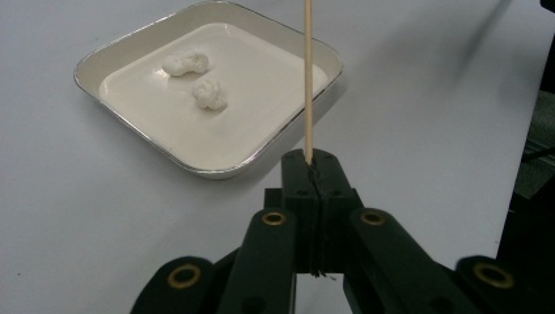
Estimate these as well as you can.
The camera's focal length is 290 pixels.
Of point (x=293, y=124) and point (x=117, y=15), the one with the larger depth is point (x=117, y=15).
Of point (x=259, y=190) and point (x=432, y=143), the one with the larger depth is point (x=432, y=143).
Of point (x=161, y=117) and point (x=398, y=246), the one with the larger depth is point (x=161, y=117).
In this image, the depth of point (x=62, y=187) is roughly sixteen centimetres.
Measured point to point, point (x=161, y=117) and point (x=432, y=143) are nineteen centimetres apart.
